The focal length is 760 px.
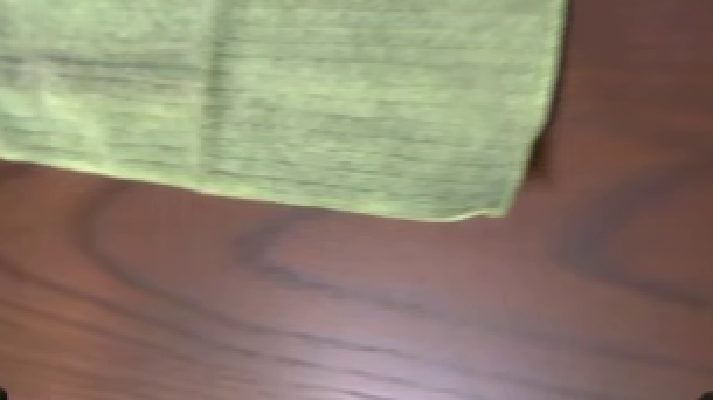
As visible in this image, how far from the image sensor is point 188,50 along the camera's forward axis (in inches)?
13.43

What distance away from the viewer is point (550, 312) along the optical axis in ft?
0.925

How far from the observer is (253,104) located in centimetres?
33.0

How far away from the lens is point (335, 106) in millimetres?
315

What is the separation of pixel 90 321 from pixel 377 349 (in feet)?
0.495

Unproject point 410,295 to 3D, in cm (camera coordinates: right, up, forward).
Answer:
(2.1, -3.8, 30.4)

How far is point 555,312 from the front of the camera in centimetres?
28.2

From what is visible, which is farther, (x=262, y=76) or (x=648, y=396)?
(x=262, y=76)

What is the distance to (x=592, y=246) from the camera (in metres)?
0.276

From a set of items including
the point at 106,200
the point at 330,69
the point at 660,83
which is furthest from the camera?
the point at 106,200

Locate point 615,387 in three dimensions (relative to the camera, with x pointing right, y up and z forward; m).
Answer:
(0.092, -0.066, 0.274)

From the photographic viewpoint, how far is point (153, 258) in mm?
354

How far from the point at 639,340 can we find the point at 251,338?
159mm

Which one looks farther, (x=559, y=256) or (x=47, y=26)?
(x=47, y=26)

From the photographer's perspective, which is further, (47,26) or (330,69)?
(47,26)

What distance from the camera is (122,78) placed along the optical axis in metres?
0.355

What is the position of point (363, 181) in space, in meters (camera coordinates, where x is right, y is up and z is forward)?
(0.003, 0.008, 0.309)

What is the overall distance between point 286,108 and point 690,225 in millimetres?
164

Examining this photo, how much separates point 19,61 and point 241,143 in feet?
0.462

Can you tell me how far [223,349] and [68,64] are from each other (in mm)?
160

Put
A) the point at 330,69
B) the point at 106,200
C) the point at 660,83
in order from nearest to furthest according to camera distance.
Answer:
1. the point at 660,83
2. the point at 330,69
3. the point at 106,200

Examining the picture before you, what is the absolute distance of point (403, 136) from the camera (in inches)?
11.92

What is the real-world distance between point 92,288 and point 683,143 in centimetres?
27.1
